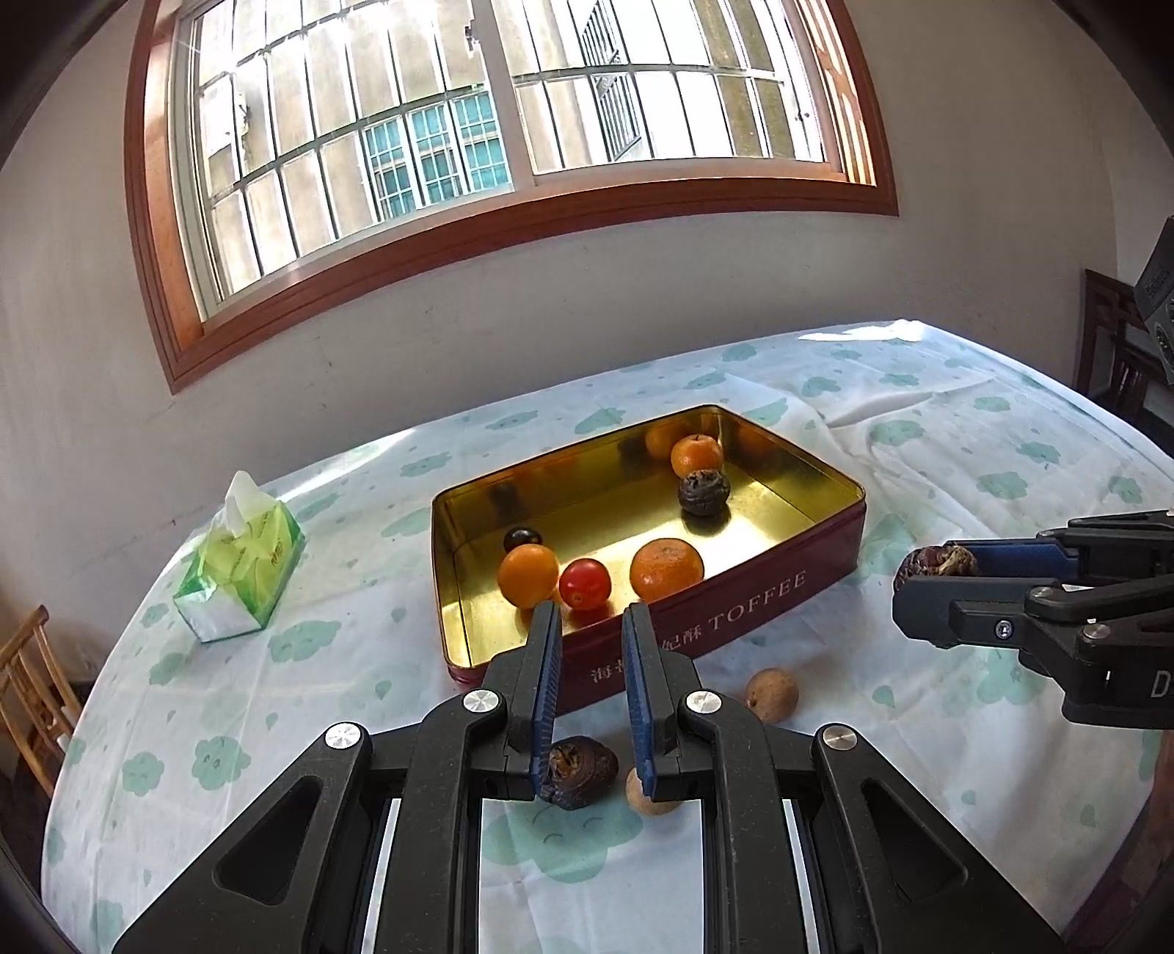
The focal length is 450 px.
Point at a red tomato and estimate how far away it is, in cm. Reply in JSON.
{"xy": [585, 588], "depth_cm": 24.5}
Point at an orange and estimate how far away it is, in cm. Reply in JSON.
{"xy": [666, 564], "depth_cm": 23.4}
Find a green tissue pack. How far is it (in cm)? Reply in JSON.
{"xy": [238, 574], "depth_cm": 28.1}
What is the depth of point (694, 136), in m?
0.74
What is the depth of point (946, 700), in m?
0.15
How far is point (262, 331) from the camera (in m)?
0.58
